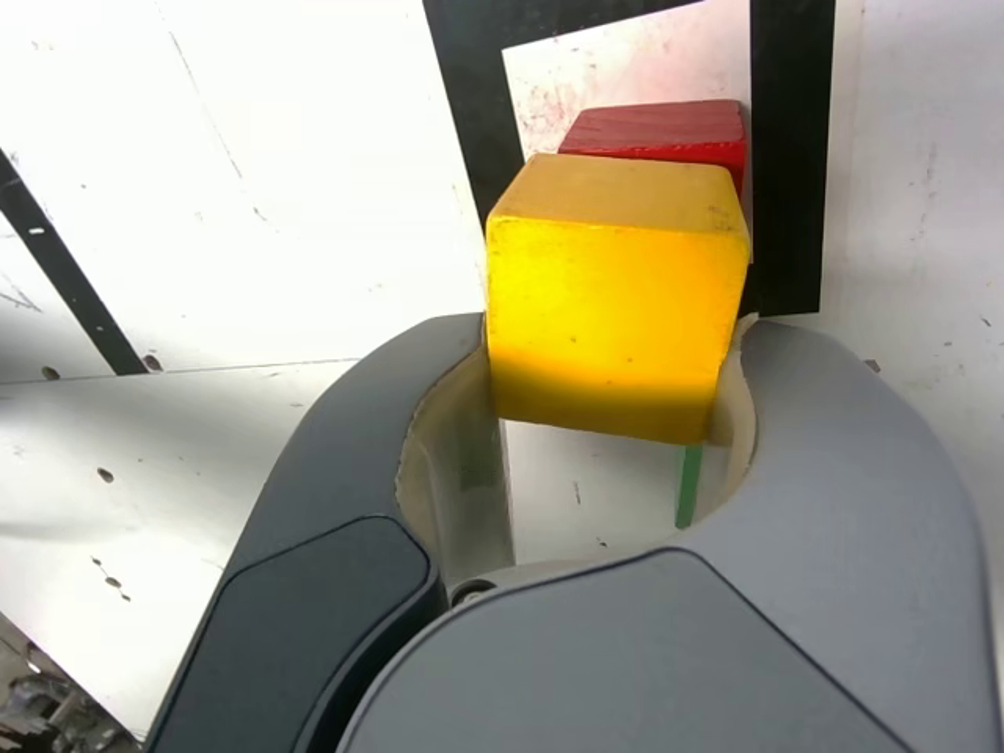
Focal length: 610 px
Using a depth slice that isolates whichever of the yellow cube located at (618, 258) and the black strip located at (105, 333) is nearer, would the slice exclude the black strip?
yes
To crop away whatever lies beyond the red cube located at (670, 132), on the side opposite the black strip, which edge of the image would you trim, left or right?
right
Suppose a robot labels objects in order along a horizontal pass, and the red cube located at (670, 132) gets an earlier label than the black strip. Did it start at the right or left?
right
